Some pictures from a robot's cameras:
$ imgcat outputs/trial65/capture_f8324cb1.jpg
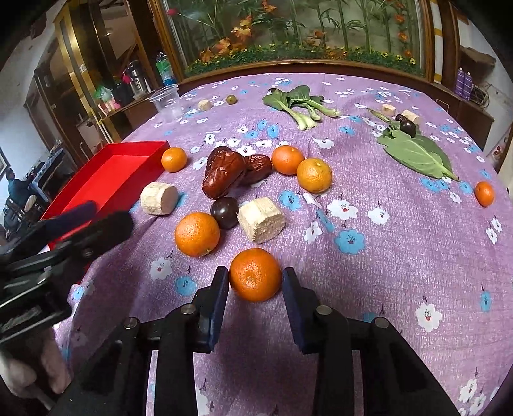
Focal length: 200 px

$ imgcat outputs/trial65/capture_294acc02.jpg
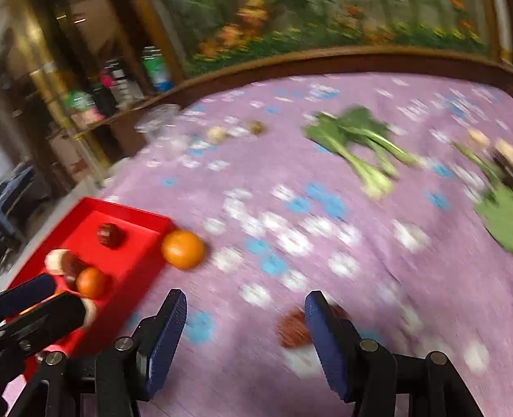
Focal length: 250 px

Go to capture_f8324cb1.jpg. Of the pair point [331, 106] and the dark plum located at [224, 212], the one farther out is point [331, 106].
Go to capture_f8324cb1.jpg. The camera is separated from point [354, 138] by 21.6 cm.
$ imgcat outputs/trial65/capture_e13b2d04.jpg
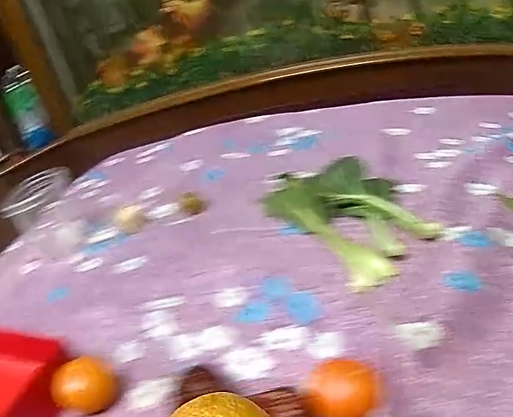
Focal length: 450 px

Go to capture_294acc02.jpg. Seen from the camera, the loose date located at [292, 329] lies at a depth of 13.5 cm.
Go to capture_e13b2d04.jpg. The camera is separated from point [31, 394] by 22.8 cm.
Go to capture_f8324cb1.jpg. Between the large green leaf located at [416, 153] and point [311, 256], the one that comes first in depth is point [311, 256].
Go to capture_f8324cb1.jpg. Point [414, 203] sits 14.6 cm from the camera.
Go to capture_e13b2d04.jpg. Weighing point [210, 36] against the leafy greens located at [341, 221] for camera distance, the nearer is the leafy greens located at [341, 221].
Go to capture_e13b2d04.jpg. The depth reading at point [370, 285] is 27.7 cm.
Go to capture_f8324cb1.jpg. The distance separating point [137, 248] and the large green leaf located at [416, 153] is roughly 34.9 cm.
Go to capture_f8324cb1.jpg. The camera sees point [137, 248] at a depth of 17.8 cm.
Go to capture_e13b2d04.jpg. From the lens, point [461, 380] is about 19.7 cm away.
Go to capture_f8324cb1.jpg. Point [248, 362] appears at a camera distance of 10.0 cm.
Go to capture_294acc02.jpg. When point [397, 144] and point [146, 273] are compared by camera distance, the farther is point [397, 144].
